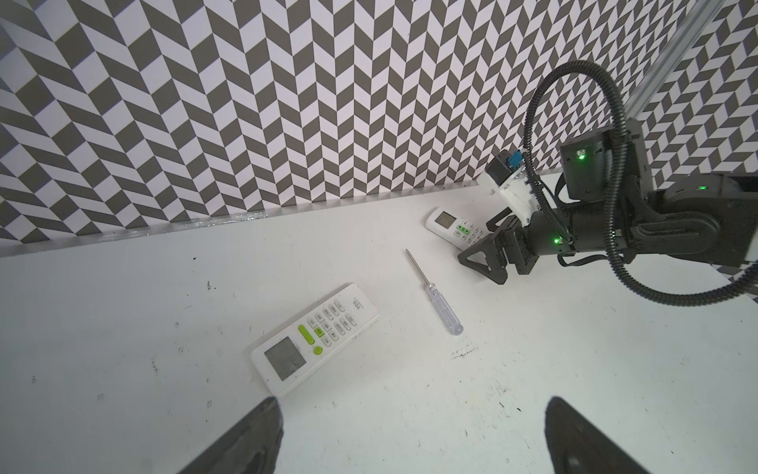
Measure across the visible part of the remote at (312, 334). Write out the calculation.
Physical size ≈ 5.9 cm
Opposite edges: (300, 317), (330, 358)
Size in pixels = √((330 - 300)² + (358 - 317)²) = 51 px
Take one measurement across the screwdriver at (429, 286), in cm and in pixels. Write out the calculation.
Physical size ≈ 14.1 cm
Opposite edges: (406, 250), (459, 334)
Size in pixels = √((459 - 406)² + (334 - 250)²) = 99 px
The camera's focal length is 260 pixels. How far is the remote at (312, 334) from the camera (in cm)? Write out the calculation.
Depth = focal length × physical size / size in pixels = 260 × 5.9 / 51 = 30.1 cm
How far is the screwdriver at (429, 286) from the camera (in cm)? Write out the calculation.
Depth = focal length × physical size / size in pixels = 260 × 14.1 / 99 = 37.0 cm
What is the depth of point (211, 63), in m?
0.296
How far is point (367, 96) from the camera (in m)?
0.384
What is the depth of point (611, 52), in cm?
50.1
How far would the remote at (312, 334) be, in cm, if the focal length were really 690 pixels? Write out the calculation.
Depth = focal length × physical size / size in pixels = 690 × 5.9 / 51 = 79.8 cm
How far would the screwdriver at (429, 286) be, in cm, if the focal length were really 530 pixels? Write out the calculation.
Depth = focal length × physical size / size in pixels = 530 × 14.1 / 99 = 75.5 cm
